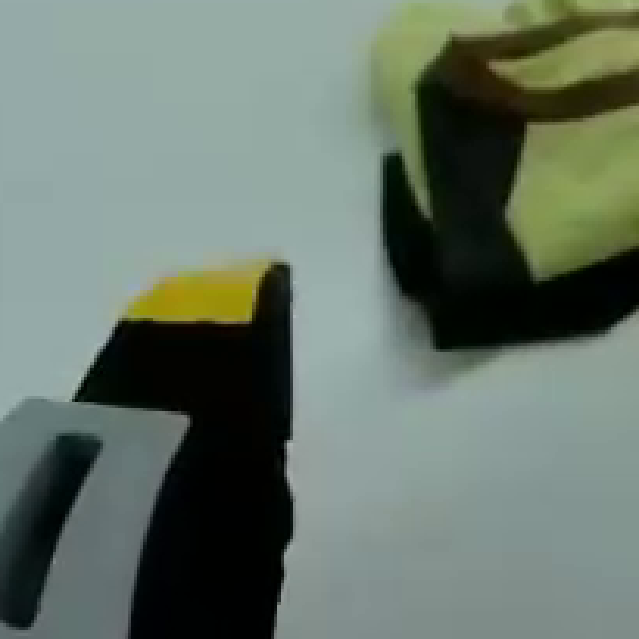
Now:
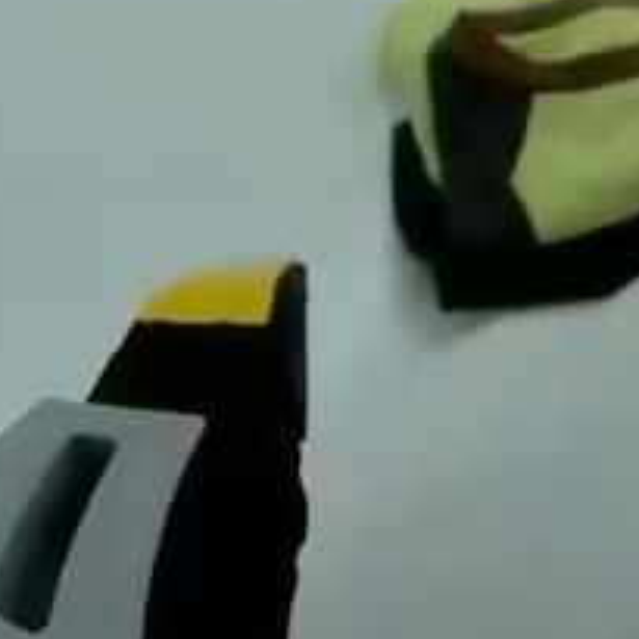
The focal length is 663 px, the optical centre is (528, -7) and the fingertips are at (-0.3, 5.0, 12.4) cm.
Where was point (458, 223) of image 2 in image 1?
[451, 262]
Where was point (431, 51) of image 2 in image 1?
[421, 80]
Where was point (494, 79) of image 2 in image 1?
[485, 107]
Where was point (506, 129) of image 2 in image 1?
[499, 160]
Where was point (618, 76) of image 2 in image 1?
[614, 104]
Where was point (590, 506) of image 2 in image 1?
[590, 541]
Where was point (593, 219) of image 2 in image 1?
[589, 254]
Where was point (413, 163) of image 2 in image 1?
[403, 197]
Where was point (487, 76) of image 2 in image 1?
[478, 104]
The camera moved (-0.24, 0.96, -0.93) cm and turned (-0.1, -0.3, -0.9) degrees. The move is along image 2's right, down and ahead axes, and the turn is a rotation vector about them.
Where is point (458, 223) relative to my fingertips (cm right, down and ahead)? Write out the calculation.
Match in image 1: (451, 262)
Lens distortion: too large to triangulate
Depth ≈ 22.4 cm
Right of the camera ≈ -2.5 cm
Down from the camera ≈ 8.2 cm
From the fingertips = (right, down, depth) - fingertips = (-2.5, 8.2, 22.4) - (-0.3, 5.0, 12.4) = (-2.2, 3.2, 10.0) cm
Is that point where the fingertips would close? no
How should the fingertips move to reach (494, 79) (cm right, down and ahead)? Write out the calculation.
Match in image 1: (485, 107)
Lens distortion: small
Without the rotation = (485, 107) rotated by (0.1, 0.3, 0.9) degrees = (487, 105)
Parallax in y = 105 - 79 = 26 px
Pixels from centre = 105 - (-7) = 112 px
Depth = (focal length × move down - pixels from centre × move ahead) / parallax = (663 × 0.96 - 112 × (-0.93)) / 26 = (636.48 - (-104.16)) / 26 = 740.64 / 26 = 28.5 cm
Right of the camera = (x - centre x) × depth / focal length = (494 - 528) × 28.5 / 663 = -1.5 cm
Down from the camera = (y - centre y) × depth / focal length = (79 - (-7)) × 28.5 / 663 = 3.7 cm
From the fingertips = (right, down, depth) - fingertips = (-1.5, 3.7, 28.5) - (-0.3, 5.0, 12.4) = (-1.2, -1.3, 16.1) cm
Is that point where the fingertips would close? no
